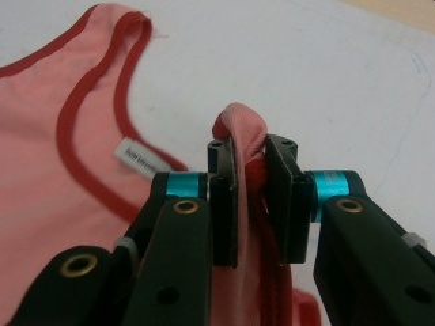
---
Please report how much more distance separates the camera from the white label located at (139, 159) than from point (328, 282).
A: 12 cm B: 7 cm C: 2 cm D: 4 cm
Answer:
A
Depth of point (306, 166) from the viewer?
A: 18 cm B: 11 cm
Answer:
A
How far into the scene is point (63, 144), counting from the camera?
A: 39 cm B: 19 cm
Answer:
B
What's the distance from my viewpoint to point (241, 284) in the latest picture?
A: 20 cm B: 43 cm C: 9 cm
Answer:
C
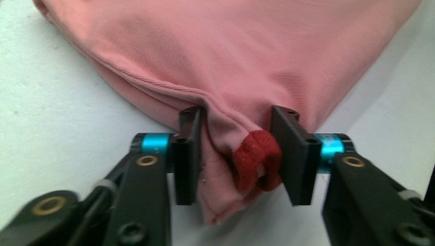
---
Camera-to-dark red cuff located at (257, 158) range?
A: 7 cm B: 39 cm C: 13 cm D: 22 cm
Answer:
A
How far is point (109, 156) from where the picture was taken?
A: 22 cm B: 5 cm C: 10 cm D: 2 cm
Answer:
C
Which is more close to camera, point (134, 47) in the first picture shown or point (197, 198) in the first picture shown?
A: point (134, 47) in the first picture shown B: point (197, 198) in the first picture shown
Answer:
B
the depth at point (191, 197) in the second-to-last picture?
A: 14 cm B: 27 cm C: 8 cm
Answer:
C
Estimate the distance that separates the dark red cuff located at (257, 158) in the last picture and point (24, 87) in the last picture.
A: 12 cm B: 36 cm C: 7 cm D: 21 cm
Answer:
A
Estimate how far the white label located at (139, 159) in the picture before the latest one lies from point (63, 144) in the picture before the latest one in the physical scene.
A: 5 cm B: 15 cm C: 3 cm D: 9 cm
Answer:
A
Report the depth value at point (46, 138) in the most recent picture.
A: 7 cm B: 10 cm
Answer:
B
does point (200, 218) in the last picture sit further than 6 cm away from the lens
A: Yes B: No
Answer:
A
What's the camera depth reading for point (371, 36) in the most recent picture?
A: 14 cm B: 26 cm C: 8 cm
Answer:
A
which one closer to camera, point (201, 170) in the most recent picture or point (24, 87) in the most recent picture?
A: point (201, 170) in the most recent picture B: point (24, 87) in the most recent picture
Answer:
A
